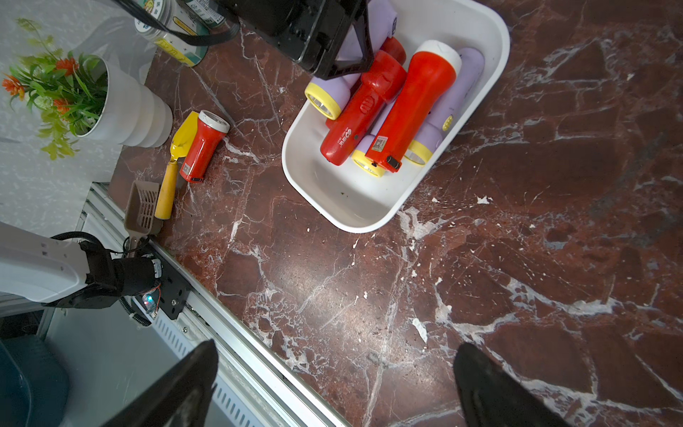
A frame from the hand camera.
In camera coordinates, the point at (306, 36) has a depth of 7.0 inches.
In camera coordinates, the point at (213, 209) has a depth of 17.0 inches.
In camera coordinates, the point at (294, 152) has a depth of 12.4 inches.
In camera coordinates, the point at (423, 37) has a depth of 11.8 inches.
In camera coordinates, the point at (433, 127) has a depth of 10.1 inches.
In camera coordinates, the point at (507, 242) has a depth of 10.3 inches.
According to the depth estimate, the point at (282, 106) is 15.3 inches from the camera.
